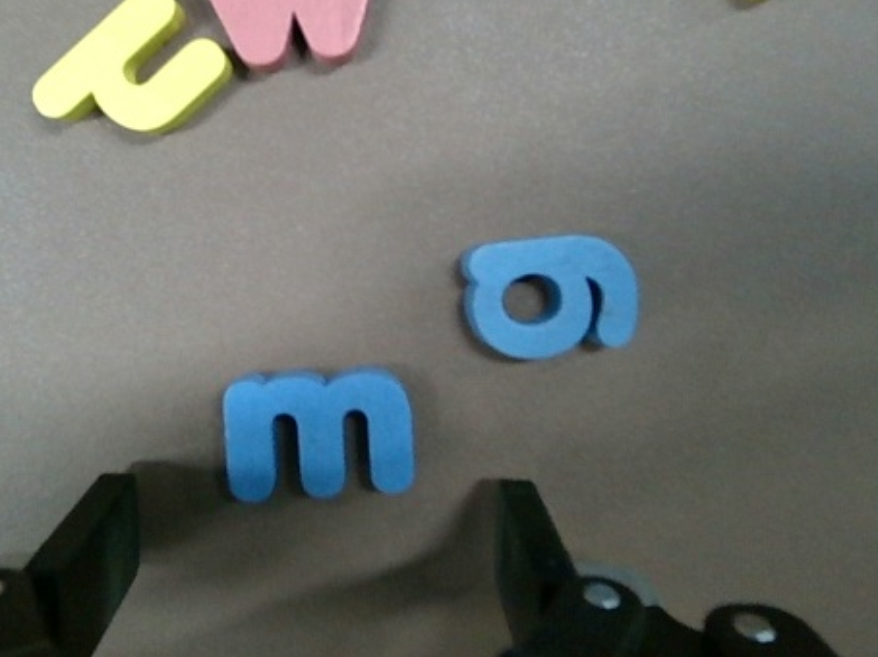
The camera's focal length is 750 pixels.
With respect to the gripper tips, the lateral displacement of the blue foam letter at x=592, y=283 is 56 mm right.
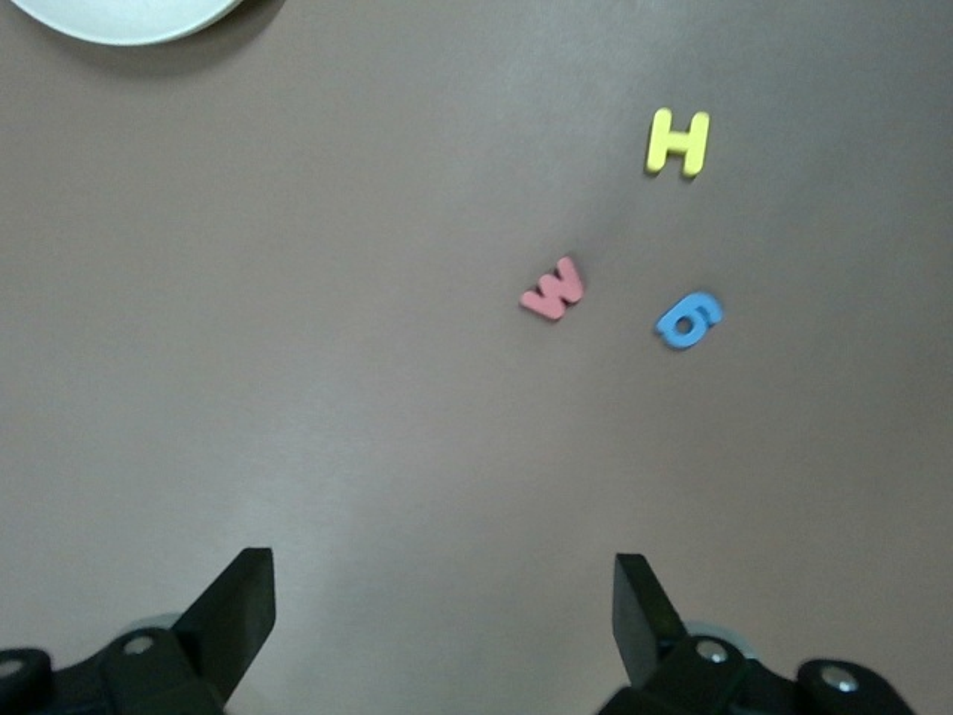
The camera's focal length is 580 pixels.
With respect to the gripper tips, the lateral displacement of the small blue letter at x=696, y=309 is 131 mm right.
